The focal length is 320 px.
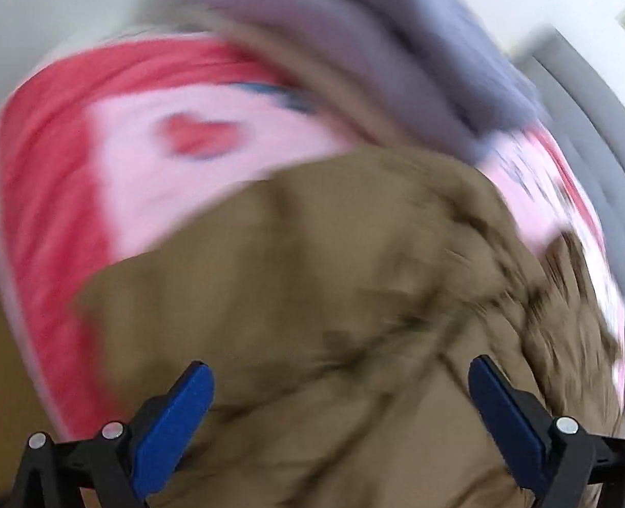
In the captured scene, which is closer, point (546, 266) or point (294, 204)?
point (294, 204)

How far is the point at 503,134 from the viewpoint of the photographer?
0.895 feet

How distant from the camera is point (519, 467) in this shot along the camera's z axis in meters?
0.06

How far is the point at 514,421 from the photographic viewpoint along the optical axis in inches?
2.51

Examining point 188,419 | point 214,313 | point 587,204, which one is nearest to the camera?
point 188,419

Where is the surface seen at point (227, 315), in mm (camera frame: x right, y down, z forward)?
(-42, 30, 149)

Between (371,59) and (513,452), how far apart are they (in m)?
0.35

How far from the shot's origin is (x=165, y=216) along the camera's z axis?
22.8 cm

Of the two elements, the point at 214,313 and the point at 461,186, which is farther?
the point at 461,186

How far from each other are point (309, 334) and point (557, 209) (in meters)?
1.07

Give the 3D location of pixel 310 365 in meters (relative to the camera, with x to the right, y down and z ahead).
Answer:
(-0.002, 0.057, 0.155)

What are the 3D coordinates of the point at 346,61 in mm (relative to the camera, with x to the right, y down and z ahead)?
(32, -217, 304)

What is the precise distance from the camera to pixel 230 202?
173 mm

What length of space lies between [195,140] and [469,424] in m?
0.33

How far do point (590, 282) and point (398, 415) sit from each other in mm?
600

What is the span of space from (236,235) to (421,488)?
174mm

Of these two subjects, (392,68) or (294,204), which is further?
(392,68)

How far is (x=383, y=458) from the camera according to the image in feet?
0.43

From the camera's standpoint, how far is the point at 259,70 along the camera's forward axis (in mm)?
369

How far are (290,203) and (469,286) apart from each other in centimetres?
13.6

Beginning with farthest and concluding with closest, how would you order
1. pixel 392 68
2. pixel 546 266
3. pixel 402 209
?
pixel 546 266 > pixel 392 68 > pixel 402 209

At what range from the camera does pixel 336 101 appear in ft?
1.20

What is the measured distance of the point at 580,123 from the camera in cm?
117.8
